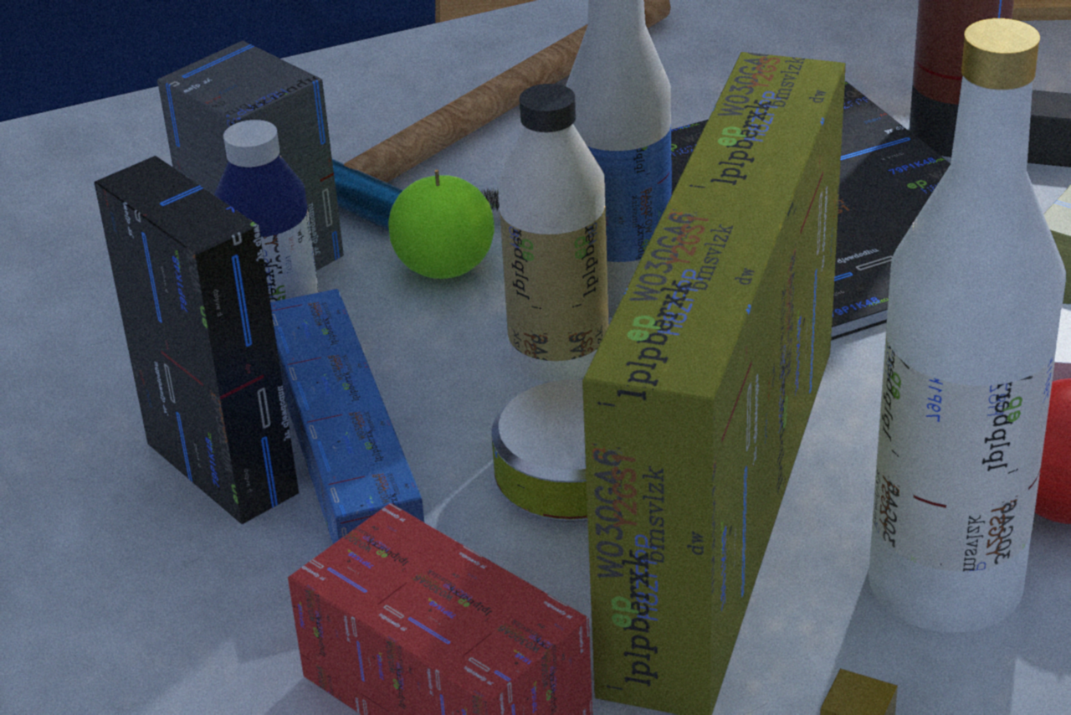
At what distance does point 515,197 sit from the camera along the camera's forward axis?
107.7 cm

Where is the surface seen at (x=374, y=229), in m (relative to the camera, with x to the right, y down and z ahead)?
(-0.103, -0.082, 1.280)

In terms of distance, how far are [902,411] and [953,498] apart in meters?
0.048

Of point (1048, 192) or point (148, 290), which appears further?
point (1048, 192)

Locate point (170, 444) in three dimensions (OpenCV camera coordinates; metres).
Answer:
(-0.198, 0.047, 1.083)

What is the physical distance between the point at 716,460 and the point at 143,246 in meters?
0.328

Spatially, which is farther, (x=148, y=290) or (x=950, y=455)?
(x=148, y=290)

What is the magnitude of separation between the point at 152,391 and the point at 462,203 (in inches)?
9.21

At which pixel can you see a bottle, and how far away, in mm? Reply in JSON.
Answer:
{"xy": [553, 241], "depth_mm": 1083}

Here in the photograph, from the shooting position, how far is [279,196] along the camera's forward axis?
1128 millimetres

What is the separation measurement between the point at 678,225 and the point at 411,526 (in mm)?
190

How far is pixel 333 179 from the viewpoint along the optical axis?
48.09 inches

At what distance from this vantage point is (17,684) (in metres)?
0.965

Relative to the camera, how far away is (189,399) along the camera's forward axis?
3.391ft

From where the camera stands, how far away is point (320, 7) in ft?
11.465

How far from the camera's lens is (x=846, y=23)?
1.479m

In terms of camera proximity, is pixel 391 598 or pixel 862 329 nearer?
pixel 391 598

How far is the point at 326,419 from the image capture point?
1.056 metres
